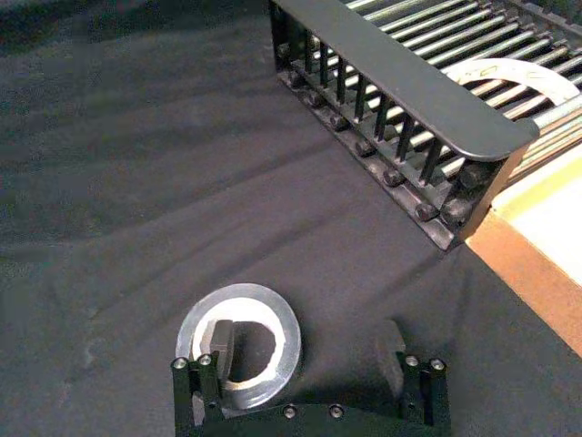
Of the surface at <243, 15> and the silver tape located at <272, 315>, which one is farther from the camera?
The surface at <243, 15>
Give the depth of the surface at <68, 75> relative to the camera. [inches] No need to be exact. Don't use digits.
Fourteen inches
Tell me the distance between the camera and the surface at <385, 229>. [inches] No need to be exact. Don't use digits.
Nine inches
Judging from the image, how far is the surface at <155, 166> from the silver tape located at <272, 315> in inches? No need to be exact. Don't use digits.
Six inches
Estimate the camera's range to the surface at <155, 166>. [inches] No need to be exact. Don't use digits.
Eleven inches
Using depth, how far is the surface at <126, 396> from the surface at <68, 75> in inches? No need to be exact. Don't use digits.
Thirteen inches
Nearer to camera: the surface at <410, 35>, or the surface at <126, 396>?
The surface at <126, 396>
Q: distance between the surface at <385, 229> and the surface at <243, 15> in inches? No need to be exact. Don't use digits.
Twelve inches
